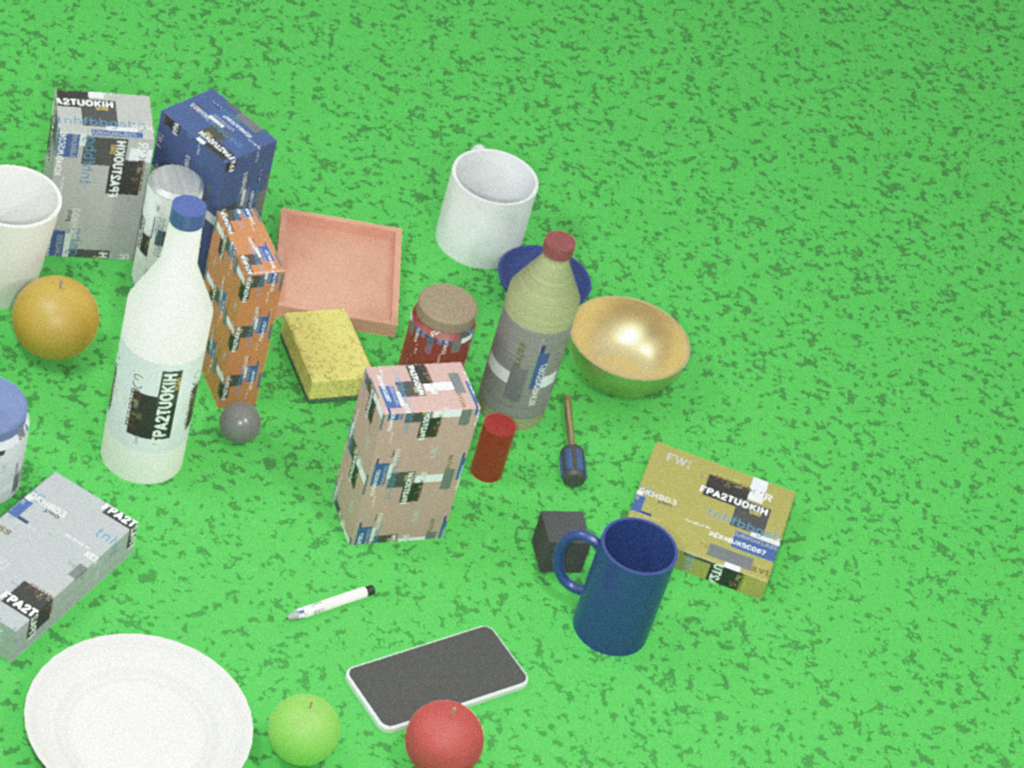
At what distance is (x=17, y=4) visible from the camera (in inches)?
121.89

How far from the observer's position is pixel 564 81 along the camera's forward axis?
10.558 ft

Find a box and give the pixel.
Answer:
(54,557)

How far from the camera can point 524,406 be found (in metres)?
2.75

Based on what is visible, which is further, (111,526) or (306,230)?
(306,230)

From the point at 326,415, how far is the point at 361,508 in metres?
0.18

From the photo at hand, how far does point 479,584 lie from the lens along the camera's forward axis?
8.559 feet

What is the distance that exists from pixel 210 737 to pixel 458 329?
0.47 m

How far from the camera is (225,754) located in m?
2.38

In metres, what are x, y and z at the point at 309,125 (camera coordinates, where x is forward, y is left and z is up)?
(3.054, 0.217, 0.277)

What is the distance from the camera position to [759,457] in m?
2.82

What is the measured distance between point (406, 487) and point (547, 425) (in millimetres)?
255

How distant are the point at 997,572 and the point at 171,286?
86.9 cm

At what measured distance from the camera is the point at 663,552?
2564 mm

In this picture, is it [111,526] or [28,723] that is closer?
[28,723]

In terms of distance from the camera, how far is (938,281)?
3100mm

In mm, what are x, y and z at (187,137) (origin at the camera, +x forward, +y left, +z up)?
(2746, 313, 237)

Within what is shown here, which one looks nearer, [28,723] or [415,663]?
[28,723]
